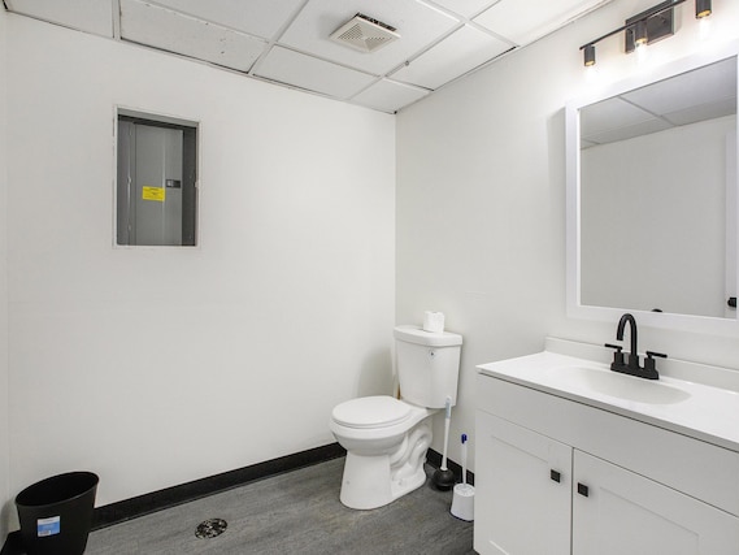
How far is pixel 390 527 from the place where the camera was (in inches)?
78.5

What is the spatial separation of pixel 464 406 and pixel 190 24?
242 centimetres

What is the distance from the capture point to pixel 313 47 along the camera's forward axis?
2.07 metres

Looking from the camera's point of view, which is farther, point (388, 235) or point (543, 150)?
point (388, 235)

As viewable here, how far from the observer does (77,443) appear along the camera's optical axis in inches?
78.4

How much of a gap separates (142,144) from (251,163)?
56 cm

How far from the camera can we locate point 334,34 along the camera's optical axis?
76.1 inches

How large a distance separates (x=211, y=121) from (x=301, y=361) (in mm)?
1521

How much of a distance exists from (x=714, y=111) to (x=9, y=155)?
2.84 metres

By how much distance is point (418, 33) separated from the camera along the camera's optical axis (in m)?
1.93

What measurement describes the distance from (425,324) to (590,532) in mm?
1374

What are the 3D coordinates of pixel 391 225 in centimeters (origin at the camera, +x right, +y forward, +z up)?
(17, 298, 38)

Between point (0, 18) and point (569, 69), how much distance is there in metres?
2.47

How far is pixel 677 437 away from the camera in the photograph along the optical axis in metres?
1.08

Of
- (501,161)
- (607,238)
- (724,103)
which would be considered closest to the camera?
(724,103)

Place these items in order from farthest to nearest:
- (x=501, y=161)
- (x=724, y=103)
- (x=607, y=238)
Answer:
(x=501, y=161), (x=607, y=238), (x=724, y=103)

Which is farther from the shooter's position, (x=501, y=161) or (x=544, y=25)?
(x=501, y=161)

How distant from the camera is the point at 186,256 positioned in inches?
88.6

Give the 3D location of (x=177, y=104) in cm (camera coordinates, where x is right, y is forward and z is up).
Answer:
(-103, 222, 93)

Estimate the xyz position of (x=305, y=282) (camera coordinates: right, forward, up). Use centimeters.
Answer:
(-41, 264, -3)

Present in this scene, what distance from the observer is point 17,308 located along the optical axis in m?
1.86

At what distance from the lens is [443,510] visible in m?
2.13

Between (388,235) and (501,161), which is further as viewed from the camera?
(388,235)
